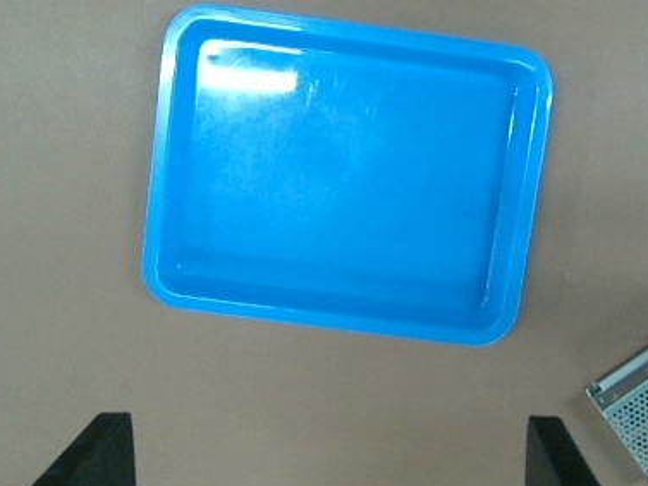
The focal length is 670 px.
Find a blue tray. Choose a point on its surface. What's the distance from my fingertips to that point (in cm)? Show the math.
Where the fingertips would meet: pixel (329, 451), depth ≈ 16.4 cm
Blue tray: pixel (349, 193), depth ≈ 60.6 cm
Ahead = object depth − fingertip depth = 60.6 − 16.4 = 44.2 cm
Right of the fingertips ≈ -0.9 cm
Down from the fingertips ≈ -6.8 cm
Distance = √(ahead² + right² + down²) = √(44.2² + (-0.9)² + (-6.8)²) = 44.7 cm
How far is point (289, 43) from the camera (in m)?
0.58
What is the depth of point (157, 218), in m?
0.58
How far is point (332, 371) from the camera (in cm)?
62.8
